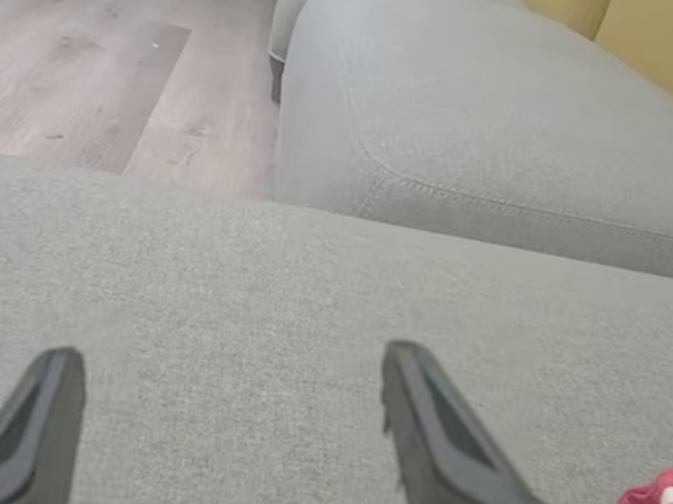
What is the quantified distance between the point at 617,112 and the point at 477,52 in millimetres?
220

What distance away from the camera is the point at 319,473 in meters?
0.266

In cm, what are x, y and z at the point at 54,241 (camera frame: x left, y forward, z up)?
(14.0, 36.8, 0.6)

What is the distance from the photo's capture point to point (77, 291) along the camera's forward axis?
1.088 feet

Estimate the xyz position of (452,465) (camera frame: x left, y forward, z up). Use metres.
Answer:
(-0.012, 0.084, -0.023)

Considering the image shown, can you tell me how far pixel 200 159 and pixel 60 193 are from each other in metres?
1.107

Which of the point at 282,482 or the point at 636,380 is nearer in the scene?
the point at 282,482

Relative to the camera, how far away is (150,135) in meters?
1.561

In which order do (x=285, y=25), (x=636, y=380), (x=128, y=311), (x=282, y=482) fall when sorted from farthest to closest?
(x=285, y=25), (x=636, y=380), (x=128, y=311), (x=282, y=482)

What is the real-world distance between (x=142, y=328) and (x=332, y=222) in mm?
193

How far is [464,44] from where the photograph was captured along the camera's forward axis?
3.749ft

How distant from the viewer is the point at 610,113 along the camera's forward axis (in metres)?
0.956

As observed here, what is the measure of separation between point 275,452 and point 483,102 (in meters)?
0.674

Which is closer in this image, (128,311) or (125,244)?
(128,311)

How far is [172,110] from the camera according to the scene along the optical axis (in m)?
1.731

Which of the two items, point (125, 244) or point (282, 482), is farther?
point (125, 244)

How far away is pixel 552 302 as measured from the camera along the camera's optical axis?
43.4 centimetres

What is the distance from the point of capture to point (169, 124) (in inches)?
65.11

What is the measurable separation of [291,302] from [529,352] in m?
0.114

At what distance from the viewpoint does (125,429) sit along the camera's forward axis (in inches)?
10.25

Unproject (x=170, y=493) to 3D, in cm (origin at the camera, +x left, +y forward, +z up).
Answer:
(5.4, 24.1, -7.9)

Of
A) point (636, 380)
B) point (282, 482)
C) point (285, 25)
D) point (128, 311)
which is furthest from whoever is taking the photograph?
point (285, 25)

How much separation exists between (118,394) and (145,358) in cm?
2.5
